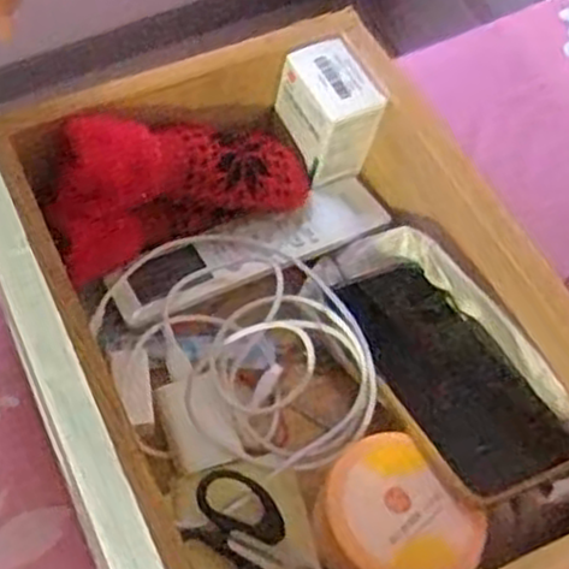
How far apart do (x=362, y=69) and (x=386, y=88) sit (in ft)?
0.064

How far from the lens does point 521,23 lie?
72.0 centimetres

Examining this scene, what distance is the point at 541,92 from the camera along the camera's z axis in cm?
69.1

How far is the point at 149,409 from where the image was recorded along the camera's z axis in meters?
0.499

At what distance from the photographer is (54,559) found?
0.480 metres

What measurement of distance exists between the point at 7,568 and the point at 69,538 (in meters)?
0.038

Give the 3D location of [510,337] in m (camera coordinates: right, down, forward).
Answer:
(0.122, 0.028, 0.511)

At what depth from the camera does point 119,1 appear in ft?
3.312

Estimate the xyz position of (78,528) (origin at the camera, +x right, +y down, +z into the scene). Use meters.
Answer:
(-0.118, 0.140, 0.488)

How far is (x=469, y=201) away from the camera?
1.670ft

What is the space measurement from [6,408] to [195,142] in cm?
20.2

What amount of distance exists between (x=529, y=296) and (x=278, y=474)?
0.167m

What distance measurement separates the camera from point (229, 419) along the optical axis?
0.506 metres

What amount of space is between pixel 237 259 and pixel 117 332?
8.8cm

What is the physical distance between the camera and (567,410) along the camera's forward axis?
19.21 inches

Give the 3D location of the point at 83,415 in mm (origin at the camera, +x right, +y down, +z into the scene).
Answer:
(-88, 57, 369)

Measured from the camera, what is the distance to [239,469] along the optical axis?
49.8 centimetres
